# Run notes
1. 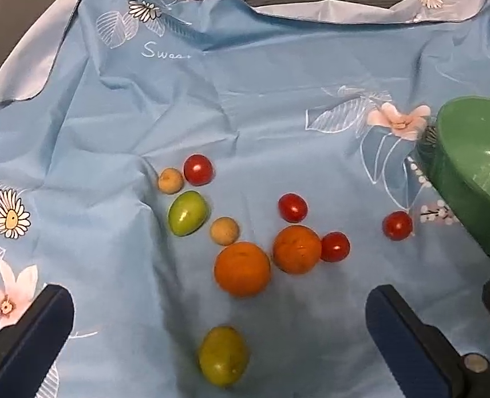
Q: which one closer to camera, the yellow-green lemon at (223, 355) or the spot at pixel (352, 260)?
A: the yellow-green lemon at (223, 355)
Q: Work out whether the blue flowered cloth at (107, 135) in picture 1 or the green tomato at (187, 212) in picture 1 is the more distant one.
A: the blue flowered cloth
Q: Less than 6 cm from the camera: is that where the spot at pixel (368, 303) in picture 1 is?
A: no
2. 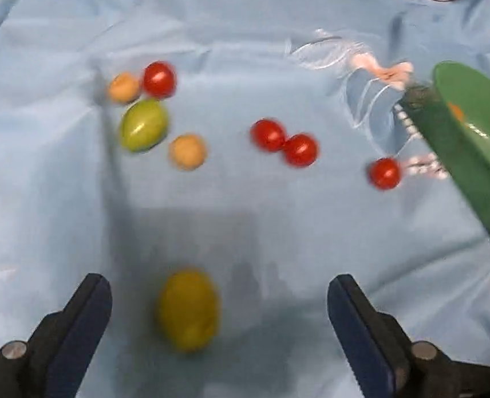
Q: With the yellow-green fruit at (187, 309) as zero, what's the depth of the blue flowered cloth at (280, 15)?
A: 26.2 cm
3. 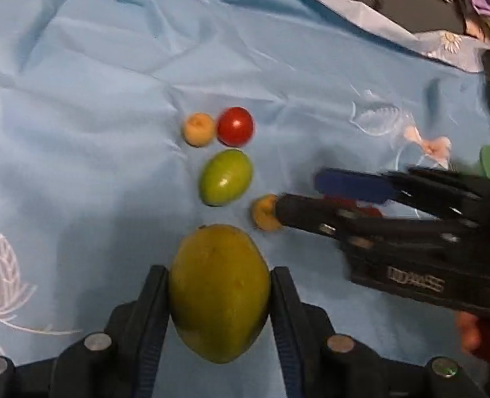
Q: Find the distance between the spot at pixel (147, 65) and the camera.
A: 30.7 cm
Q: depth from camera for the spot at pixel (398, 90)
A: 50.4 cm
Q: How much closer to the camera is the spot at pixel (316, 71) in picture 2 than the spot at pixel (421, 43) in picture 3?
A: 23.5 cm
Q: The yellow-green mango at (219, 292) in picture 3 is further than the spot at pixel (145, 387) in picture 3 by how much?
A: 2.8 cm
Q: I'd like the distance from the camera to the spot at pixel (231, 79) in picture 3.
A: 30.4 cm
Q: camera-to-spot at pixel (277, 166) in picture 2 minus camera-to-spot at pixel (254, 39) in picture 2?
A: -5.0 cm
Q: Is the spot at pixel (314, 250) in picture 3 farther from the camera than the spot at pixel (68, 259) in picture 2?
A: yes
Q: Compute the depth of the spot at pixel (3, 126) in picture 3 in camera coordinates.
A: 20.4 cm
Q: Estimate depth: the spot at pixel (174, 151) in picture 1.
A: 37.5 cm
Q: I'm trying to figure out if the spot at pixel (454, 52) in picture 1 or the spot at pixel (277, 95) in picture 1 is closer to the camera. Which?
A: the spot at pixel (277, 95) in picture 1
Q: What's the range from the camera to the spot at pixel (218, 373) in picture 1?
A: 22.7 cm
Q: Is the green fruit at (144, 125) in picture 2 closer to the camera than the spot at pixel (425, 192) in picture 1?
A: yes
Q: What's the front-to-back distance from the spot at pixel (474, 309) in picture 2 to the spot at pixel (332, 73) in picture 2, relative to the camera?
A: 13.1 cm
